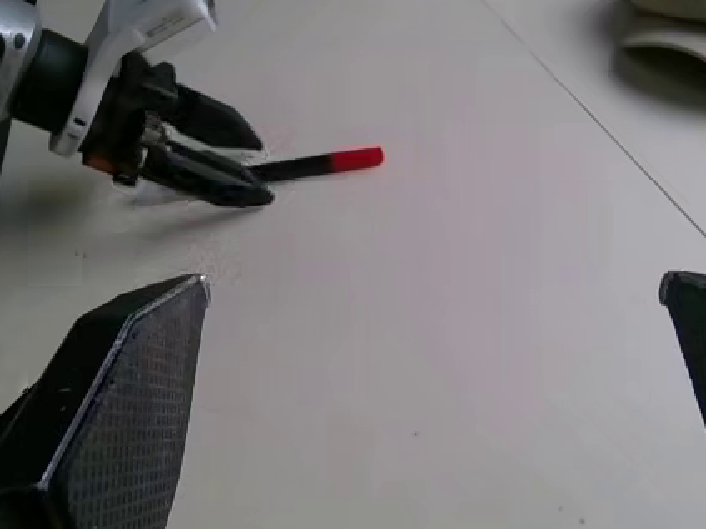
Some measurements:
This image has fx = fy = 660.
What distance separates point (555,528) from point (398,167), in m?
I get 0.230 meters.

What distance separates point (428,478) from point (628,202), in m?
I get 0.218 meters.

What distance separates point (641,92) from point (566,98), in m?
I get 0.059 meters.

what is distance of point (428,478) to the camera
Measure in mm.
Point (428,478) sits about 260 millimeters away.

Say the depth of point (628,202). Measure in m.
Estimated at 0.386 meters.

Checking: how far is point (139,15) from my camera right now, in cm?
30.4 centimeters or so.

